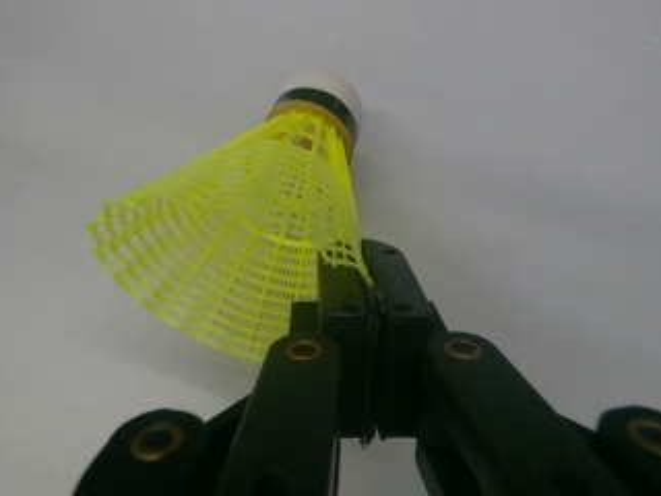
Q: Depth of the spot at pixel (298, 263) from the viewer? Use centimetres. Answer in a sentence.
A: The range from the camera to the spot at pixel (298, 263) is 10.5cm.
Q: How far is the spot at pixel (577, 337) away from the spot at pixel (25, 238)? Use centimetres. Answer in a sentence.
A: A string stretched from the spot at pixel (577, 337) to the spot at pixel (25, 238) would measure 17.9cm.
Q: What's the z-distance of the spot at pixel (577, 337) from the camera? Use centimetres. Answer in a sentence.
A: Measured from the camera, the spot at pixel (577, 337) is 13.1cm away.
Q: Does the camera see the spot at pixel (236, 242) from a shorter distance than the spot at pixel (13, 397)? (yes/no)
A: yes
